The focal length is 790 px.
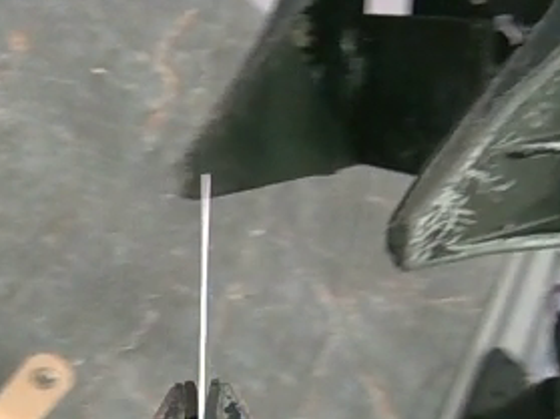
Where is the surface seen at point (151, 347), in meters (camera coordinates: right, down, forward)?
(-0.069, 0.074, 0.413)

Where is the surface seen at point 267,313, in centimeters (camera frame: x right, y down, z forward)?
(-0.8, 6.5, 48.2)

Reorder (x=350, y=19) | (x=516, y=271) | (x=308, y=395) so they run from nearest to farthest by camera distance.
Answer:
1. (x=350, y=19)
2. (x=308, y=395)
3. (x=516, y=271)

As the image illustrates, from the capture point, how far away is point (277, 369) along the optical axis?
456 mm

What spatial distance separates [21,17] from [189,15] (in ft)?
0.532

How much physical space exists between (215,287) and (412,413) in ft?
0.499

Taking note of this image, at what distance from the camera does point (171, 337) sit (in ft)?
1.396

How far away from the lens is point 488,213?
184 mm

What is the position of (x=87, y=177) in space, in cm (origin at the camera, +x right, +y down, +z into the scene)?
(-11.5, -1.9, 46.7)

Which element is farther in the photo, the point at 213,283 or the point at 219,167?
the point at 213,283

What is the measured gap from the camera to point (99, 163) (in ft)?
1.577

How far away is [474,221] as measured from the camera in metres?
0.181

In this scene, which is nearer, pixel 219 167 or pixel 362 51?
pixel 219 167

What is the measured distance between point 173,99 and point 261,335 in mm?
194

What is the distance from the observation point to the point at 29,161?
44.9cm

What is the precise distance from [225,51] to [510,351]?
325 millimetres

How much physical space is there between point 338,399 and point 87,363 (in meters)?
0.162

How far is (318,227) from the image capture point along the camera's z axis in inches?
22.36

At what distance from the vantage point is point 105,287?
421mm

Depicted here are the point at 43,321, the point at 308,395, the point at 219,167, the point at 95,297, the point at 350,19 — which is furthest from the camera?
the point at 308,395

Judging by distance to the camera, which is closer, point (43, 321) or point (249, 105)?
point (249, 105)

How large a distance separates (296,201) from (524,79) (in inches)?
15.54

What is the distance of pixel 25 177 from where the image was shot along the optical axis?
1.439 feet
